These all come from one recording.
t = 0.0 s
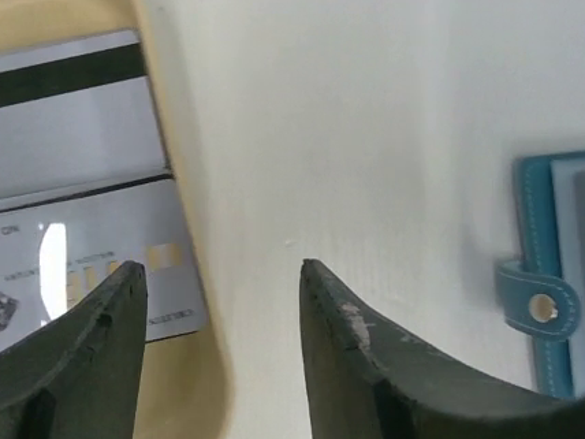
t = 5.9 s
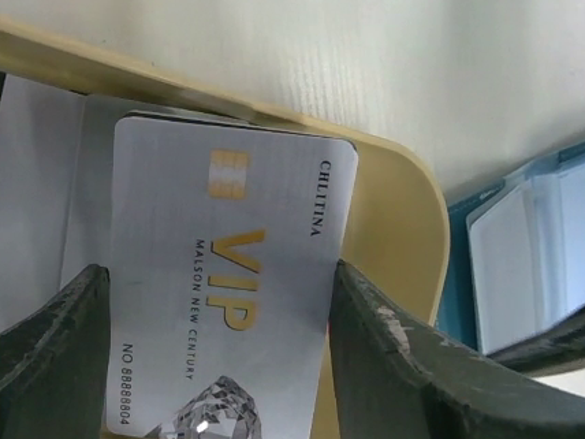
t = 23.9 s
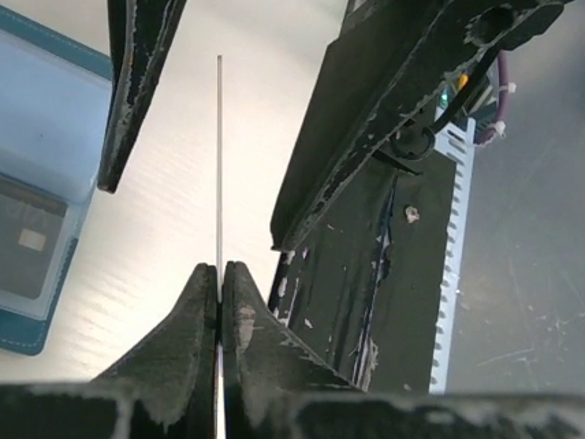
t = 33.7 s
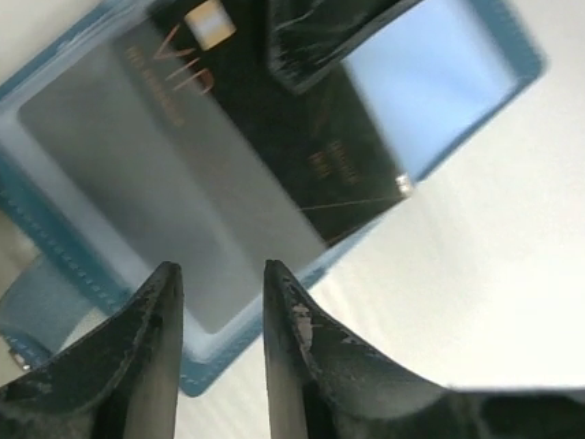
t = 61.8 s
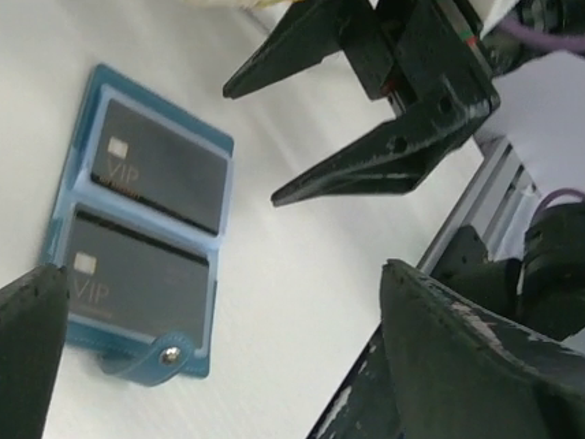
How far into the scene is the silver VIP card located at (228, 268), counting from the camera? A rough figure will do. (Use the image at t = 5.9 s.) 5 inches
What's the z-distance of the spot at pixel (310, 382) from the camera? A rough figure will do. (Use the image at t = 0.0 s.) 5 inches
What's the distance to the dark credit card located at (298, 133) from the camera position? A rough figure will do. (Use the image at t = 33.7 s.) 7 inches
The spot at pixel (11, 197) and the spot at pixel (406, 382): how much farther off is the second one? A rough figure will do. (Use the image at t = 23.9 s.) 4 inches
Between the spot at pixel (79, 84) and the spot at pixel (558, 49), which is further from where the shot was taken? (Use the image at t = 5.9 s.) The spot at pixel (558, 49)
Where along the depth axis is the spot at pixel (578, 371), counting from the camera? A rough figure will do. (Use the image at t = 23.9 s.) 18 inches
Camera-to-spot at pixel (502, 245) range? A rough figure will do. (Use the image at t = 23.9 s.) 18 inches
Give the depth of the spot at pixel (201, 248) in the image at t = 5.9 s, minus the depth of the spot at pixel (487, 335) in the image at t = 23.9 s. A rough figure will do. -11 inches
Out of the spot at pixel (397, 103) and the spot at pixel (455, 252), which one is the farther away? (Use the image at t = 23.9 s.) The spot at pixel (455, 252)
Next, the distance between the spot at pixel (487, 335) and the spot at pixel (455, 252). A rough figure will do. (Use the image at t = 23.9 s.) 2 inches
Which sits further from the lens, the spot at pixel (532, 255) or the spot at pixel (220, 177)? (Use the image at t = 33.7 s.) The spot at pixel (532, 255)
